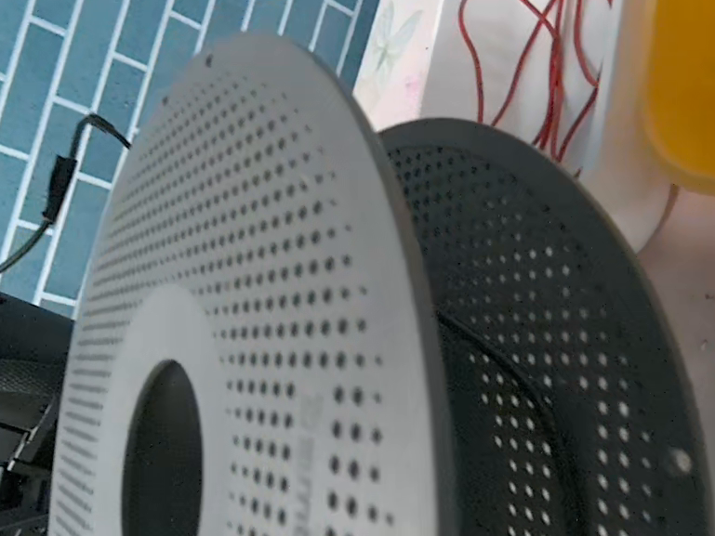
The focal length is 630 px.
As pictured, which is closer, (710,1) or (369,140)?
(369,140)

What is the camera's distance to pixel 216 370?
0.127 metres

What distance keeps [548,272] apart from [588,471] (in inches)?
1.58

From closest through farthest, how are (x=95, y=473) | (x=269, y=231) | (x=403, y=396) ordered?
(x=403, y=396) < (x=269, y=231) < (x=95, y=473)

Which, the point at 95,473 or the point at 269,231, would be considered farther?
the point at 95,473

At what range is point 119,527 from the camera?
0.539 feet

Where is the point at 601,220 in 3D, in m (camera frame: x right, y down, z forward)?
(0.051, -0.009, 0.130)

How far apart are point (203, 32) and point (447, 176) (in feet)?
2.024

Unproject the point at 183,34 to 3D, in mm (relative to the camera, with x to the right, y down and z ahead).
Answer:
(-192, -240, 703)

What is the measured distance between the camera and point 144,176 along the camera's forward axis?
0.184 metres

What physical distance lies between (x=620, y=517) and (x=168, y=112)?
0.143 m

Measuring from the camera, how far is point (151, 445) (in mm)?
164

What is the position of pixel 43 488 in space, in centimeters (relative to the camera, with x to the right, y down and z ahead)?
(-16.8, 11.1, 33.6)

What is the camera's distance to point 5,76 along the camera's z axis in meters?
0.638

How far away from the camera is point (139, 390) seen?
0.165 metres

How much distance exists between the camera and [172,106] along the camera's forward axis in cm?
17.1

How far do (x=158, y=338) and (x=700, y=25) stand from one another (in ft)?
0.793

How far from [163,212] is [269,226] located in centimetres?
6.2

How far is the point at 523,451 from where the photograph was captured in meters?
0.137

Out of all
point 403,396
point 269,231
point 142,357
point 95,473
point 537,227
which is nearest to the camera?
point 403,396

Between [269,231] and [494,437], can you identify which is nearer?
[269,231]

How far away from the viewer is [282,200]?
11.3 cm

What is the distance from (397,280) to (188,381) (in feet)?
0.267
